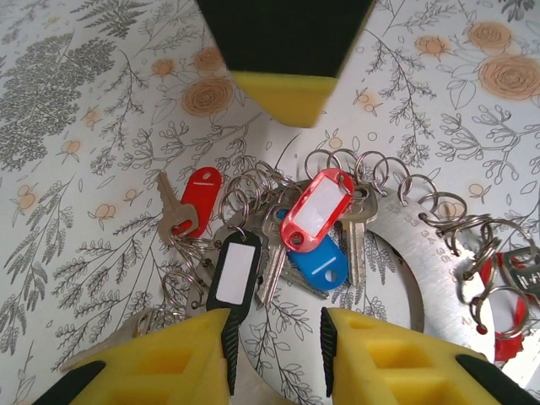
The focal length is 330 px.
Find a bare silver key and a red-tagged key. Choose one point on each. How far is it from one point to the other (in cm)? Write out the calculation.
Bare silver key: pixel (360, 214), depth ≈ 17.2 cm
Red-tagged key: pixel (325, 200), depth ≈ 17.0 cm
Offset across the image ≈ 2.0 cm
Depth offset = 17.2 − 17.0 = 0.2 cm
Distance = √(offset across the image² + depth offset²) = √(2.0² + 0.2²) = 2.0 cm
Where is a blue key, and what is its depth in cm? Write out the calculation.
Location: (323, 266)
Edge pixels: (304, 276), (339, 249)
Span in the image = √((339 − 304)² + (276 − 249)²) = 44 px
Real span ≈ 2.3 cm
Depth = focal length × real span / span in the image = 330 × 2.3 / 44 = 17.2 cm
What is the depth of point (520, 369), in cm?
13.6
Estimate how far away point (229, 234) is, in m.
0.179
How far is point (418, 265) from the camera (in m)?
0.160
